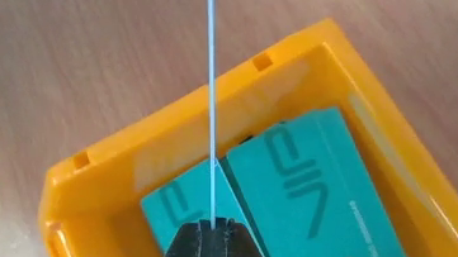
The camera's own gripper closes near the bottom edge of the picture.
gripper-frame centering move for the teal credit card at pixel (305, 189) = right 4.5 cm, down 8.7 cm
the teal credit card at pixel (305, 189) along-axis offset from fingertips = 12.6 cm
